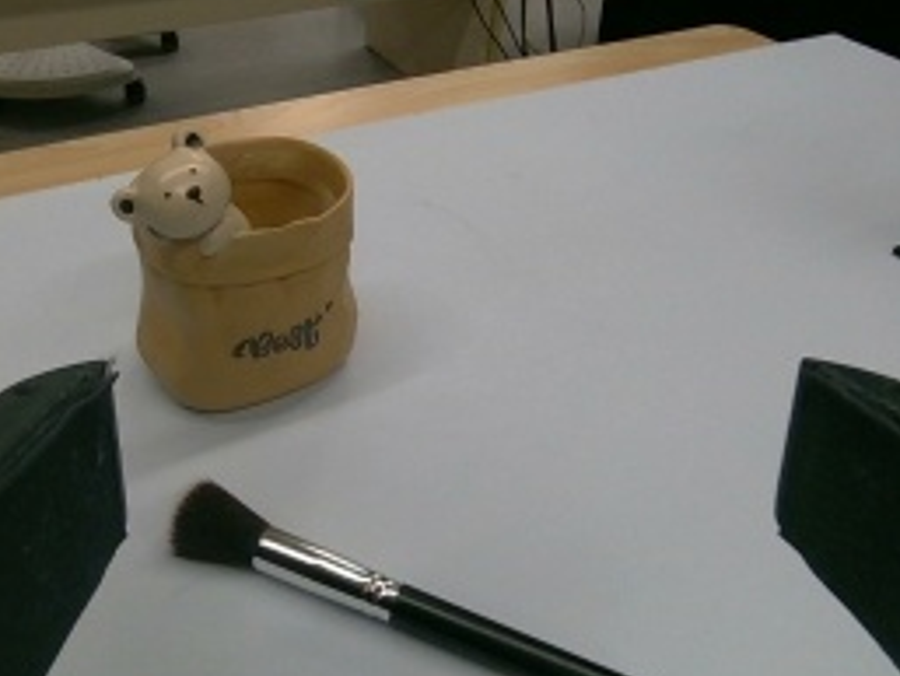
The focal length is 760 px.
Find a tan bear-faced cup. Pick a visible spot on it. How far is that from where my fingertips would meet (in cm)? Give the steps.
Where the fingertips would meet: pixel (442, 392), depth: about 11.2 cm
Tan bear-faced cup: pixel (243, 334), depth: about 25.9 cm
Ahead = object depth - fingertip depth = 25.9 - 11.2 = 14.7 cm
Right of the fingertips: about -5.4 cm
Down from the fingertips: about -1.1 cm
Total distance = sqrt(ahead^2 + right^2 + down^2) = sqrt(14.7^2 + (-5.4)^2 + (-1.1)^2) = 15.7 cm
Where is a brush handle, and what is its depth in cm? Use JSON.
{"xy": [425, 618], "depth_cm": 21.6}
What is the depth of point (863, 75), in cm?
56.5
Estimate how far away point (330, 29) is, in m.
2.283
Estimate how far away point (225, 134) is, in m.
0.496
